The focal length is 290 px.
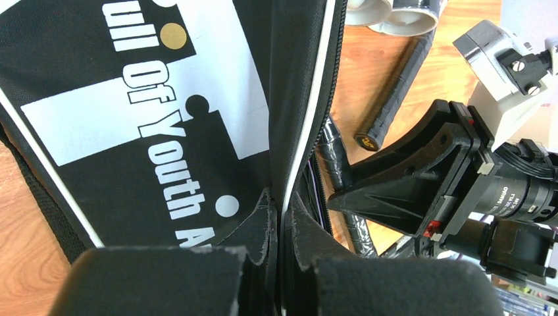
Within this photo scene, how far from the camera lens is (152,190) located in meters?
0.18

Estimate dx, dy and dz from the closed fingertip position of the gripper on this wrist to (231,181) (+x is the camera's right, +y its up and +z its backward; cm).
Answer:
(-3.5, 0.3, -4.9)

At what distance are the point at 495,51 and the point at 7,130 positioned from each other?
265 millimetres

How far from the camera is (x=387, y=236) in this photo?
0.39 meters

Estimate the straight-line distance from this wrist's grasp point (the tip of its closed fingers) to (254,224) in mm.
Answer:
54

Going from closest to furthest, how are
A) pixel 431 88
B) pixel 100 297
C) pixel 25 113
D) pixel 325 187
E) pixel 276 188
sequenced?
1. pixel 100 297
2. pixel 276 188
3. pixel 25 113
4. pixel 325 187
5. pixel 431 88

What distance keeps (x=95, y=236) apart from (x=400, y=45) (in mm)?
362

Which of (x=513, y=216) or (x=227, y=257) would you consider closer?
(x=227, y=257)

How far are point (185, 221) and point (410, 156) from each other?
17.0cm

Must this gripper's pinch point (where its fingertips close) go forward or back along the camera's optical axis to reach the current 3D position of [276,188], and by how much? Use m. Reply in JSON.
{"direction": "back", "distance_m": 0.026}

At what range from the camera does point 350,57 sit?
0.29m

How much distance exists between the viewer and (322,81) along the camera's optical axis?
119mm

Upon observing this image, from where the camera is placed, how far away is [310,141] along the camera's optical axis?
12.1cm

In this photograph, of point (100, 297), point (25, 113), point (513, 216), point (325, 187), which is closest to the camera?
point (100, 297)

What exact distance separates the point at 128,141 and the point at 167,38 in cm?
6.7

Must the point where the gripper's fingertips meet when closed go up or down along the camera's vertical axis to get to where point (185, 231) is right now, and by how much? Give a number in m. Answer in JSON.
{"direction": "down", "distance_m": 0.030}

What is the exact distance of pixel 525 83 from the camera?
15.8 centimetres

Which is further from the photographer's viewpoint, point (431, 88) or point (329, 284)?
point (431, 88)

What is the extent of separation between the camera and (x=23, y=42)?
14.0cm

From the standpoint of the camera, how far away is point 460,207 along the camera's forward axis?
0.20m

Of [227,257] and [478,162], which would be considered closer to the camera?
[227,257]

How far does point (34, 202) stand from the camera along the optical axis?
0.15m

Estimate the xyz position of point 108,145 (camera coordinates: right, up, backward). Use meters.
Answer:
(-0.104, 0.009, -0.167)

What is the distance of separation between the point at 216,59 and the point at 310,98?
9.6cm

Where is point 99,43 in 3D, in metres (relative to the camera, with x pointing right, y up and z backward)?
(-0.103, 0.066, -0.157)

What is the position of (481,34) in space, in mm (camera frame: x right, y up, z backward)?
(119, 76, -169)

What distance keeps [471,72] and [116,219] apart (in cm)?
57.4
